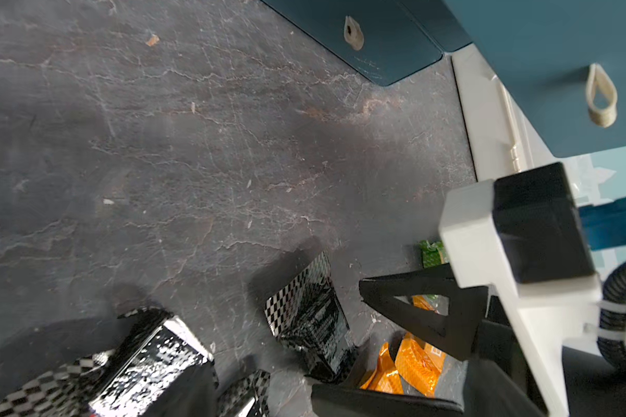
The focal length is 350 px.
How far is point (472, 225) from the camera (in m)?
0.12
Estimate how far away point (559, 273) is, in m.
0.12
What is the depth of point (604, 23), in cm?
13.0
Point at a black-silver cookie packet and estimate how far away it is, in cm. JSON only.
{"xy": [306, 318], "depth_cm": 21.3}
